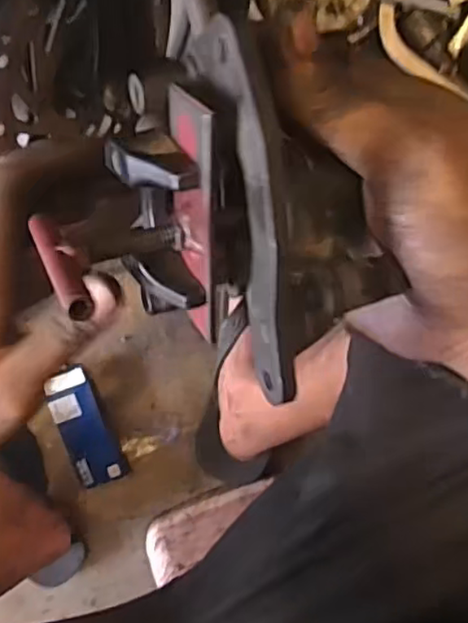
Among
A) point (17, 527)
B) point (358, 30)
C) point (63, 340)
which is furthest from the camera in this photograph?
point (358, 30)

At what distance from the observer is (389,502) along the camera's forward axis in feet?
1.170

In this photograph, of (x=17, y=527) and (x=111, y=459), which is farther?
(x=111, y=459)

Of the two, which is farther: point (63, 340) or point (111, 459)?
point (111, 459)

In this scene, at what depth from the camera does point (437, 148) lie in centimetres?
20.0

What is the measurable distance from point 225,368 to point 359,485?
320 mm

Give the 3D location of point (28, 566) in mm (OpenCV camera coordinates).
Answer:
(-225, 280, 650)

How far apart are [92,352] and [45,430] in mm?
114

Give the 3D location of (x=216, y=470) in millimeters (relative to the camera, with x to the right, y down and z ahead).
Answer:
(-24, 186, 735)

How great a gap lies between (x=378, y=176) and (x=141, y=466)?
598 mm

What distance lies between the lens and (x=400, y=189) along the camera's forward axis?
202 millimetres

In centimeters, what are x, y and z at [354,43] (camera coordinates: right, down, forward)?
(11.4, -27.3, 72.7)

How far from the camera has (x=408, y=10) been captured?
711mm

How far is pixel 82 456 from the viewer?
71.2 centimetres

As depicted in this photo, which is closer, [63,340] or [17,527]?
[63,340]

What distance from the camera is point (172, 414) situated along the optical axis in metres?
0.741

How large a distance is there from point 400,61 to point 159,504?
1.735 ft

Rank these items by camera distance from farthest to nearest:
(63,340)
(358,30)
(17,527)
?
(358,30)
(17,527)
(63,340)

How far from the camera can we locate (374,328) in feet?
0.834

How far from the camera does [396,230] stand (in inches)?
8.17

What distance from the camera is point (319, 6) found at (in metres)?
0.731

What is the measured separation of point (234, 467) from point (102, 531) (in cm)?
18.2

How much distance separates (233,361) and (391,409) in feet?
1.042
